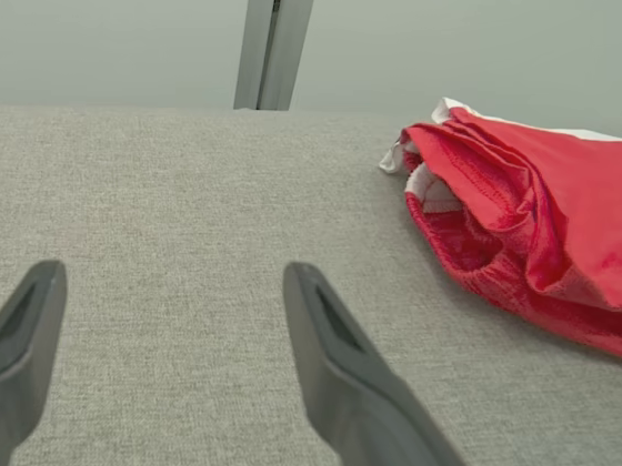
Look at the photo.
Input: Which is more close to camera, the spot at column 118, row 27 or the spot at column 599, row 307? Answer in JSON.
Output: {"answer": "spot at column 599, row 307"}
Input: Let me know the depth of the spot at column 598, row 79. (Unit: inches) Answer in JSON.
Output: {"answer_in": 34}
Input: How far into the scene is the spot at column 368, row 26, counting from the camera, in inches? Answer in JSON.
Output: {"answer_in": 28}
